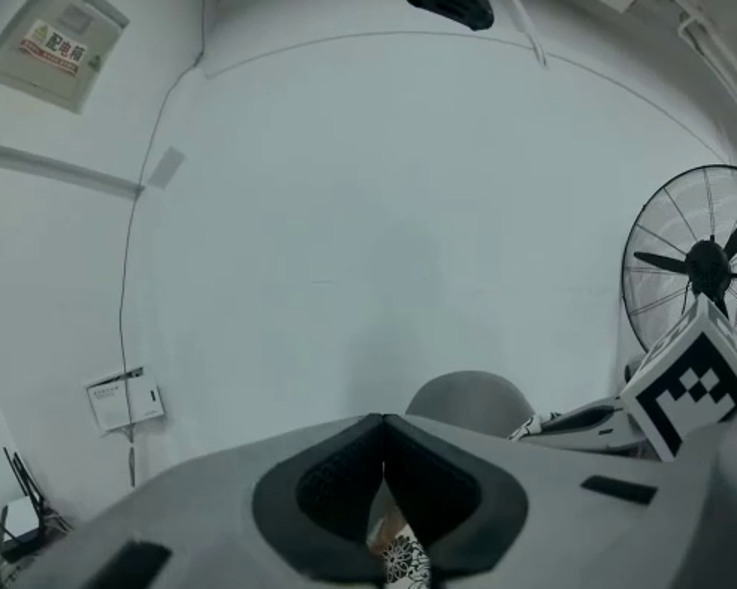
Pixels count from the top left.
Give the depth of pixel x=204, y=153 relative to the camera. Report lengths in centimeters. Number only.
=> 82.0
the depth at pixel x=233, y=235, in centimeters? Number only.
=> 81.8
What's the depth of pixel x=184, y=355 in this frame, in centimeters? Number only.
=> 87.4
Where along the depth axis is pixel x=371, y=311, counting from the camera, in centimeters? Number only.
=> 77.9
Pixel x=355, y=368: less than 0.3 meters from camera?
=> no
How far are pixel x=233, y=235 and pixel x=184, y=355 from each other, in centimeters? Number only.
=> 60.5
